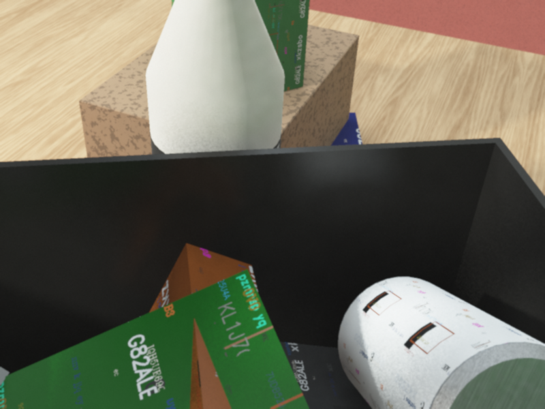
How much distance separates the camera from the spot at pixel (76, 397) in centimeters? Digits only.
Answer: 27.7
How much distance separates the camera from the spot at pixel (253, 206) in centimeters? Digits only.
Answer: 36.3
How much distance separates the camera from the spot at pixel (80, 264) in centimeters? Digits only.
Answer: 36.9
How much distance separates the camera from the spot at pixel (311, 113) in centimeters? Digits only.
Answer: 54.1
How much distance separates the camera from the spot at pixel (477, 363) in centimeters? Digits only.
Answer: 23.2
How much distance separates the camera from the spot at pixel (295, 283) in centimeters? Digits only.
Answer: 40.4
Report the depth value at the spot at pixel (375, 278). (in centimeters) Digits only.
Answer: 41.1
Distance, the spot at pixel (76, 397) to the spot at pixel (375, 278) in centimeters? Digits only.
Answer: 19.8
